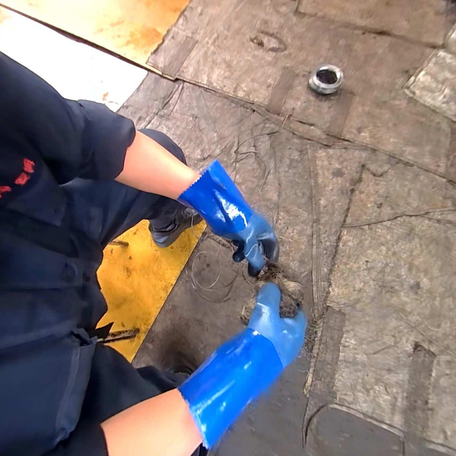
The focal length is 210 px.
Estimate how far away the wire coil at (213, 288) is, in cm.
78.5
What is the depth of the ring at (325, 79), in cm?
99.9
